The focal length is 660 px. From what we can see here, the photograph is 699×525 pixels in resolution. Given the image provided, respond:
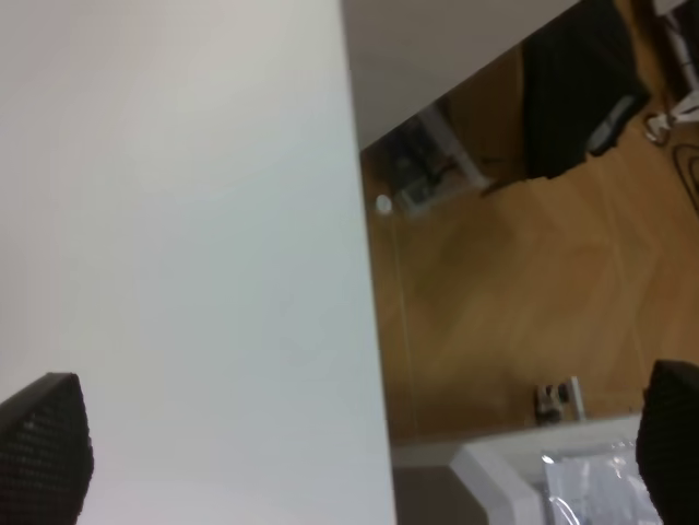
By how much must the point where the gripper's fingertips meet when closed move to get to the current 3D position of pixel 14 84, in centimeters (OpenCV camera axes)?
(-14.8, -10.7, 17.0)

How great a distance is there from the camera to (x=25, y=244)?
27.0 centimetres

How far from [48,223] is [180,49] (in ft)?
0.41

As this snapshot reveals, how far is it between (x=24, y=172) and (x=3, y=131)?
0.02 meters

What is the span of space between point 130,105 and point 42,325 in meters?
0.12

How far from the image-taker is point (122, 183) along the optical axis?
306 mm

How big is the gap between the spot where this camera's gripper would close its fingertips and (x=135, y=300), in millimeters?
197

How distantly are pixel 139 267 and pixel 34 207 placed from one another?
4.8 centimetres

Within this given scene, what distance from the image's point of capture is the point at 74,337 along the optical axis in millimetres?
270

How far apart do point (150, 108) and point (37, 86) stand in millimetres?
51

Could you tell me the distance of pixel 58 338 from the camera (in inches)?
10.45

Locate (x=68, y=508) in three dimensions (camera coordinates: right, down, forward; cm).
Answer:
(-4.6, 4.0, 11.0)

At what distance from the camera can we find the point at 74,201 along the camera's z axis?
0.947 ft

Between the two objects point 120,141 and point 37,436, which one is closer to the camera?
point 37,436

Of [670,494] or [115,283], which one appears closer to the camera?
[670,494]

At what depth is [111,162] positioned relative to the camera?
1.004ft

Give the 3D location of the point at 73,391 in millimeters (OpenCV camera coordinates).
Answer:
(-47, 21, 112)

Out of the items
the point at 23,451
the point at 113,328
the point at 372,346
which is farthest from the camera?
the point at 372,346

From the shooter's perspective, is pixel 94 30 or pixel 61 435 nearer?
pixel 61 435

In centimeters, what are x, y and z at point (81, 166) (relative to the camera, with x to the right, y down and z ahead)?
(-11.9, -4.3, 29.6)

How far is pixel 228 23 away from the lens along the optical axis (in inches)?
14.97

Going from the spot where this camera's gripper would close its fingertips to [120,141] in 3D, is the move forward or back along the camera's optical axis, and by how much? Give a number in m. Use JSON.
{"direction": "forward", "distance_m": 0.192}

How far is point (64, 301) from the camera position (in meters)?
0.27

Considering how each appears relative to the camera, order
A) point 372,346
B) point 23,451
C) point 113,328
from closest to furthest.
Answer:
point 23,451 → point 113,328 → point 372,346

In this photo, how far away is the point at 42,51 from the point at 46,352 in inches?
5.45

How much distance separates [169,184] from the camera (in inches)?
12.63

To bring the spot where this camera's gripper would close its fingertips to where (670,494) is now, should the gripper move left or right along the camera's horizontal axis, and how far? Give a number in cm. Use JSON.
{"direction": "right", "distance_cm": 5.1}
